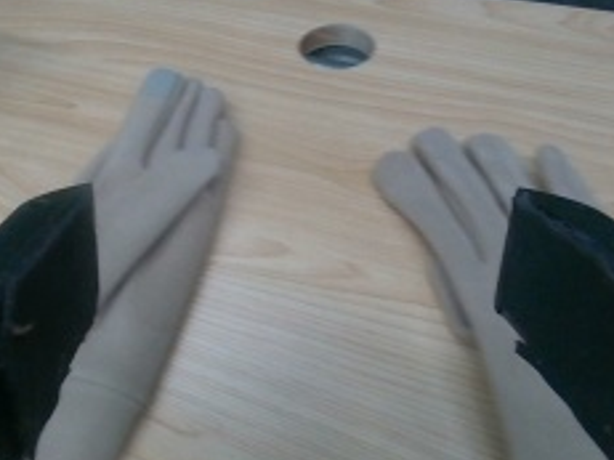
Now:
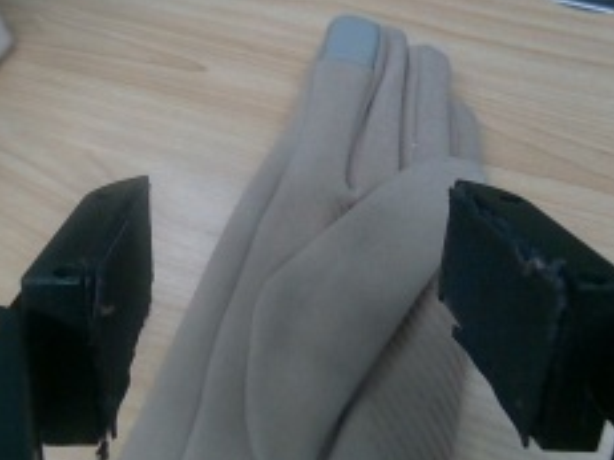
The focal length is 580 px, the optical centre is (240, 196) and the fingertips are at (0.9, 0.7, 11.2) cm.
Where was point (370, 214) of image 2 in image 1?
[148, 180]
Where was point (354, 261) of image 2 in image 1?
[134, 206]
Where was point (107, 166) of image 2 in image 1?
[1, 167]
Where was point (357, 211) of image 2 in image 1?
[141, 178]
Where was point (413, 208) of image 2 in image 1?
[175, 176]
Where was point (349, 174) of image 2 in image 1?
[145, 160]
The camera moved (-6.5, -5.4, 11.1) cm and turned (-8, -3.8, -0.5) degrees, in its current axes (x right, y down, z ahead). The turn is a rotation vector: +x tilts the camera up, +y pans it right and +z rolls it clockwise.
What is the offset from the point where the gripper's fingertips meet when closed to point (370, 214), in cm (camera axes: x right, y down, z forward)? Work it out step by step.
Same point in image 1: (148, 180)
Lens distortion: small
With the camera's turn undone = (148, 180) rotated by (8, 3.8, 0.5) degrees = (187, 98)
Disparity in x = 187 - 370 = -183 px
Pixels from centre = 187 - 240 = -53 px
Depth = (focal length * move right - pixels from centre * move ahead) / disparity = (580 * (-6.5) - (-53) * 11.1) / (-183) = (-3770 - (-588.3)) / (-183) = -3181.7 / (-183) = 17.4 cm
Right of the camera = (x - centre x) * depth / focal length = (370 - 240) * 17.4 / 580 = 3.9 cm
Down from the camera = (y - centre y) * depth / focal length = (214 - 196) * 17.4 / 580 = 0.5 cm
From the fingertips = (right, down, depth) - fingertips = (3.9, 0.5, 17.4) - (0.9, 0.7, 11.2) = (3.0, -0.2, 6.2) cm
Between the fingers? no
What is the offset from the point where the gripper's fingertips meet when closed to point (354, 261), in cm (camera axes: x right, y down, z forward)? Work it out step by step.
Same point in image 1: (134, 206)
Lens distortion: small
With the camera's turn undone = (134, 206) rotated by (8, 3.8, 0.5) degrees = (173, 124)
Disparity in x = 173 - 354 = -181 px
Pixels from centre = 173 - 240 = -67 px
Depth = (focal length * move right - pixels from centre * move ahead) / disparity = (580 * (-6.5) - (-67) * 11.1) / (-181) = (-3770 - (-743.7)) / (-181) = -3026.3 / (-181) = 16.7 cm
Right of the camera = (x - centre x) * depth / focal length = (354 - 240) * 16.7 / 580 = 3.3 cm
Down from the camera = (y - centre y) * depth / focal length = (261 - 196) * 16.7 / 580 = 1.9 cm
From the fingertips = (right, down, depth) - fingertips = (3.3, 1.9, 16.7) - (0.9, 0.7, 11.2) = (2.4, 1.2, 5.5) cm
Between the fingers? no
